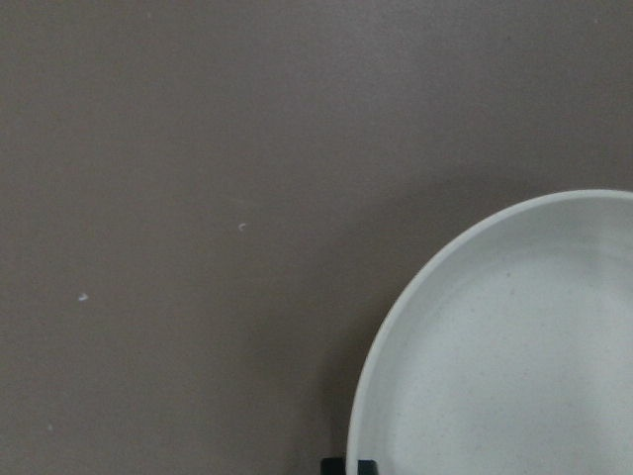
* **depth to point (557, 75) (millimetres):** 201
* **point (38, 436) compared to point (505, 311), nearer:** point (38, 436)
* **point (89, 410) depth value (millimetres):** 146
* **point (300, 415) camera depth (millimetres):** 163
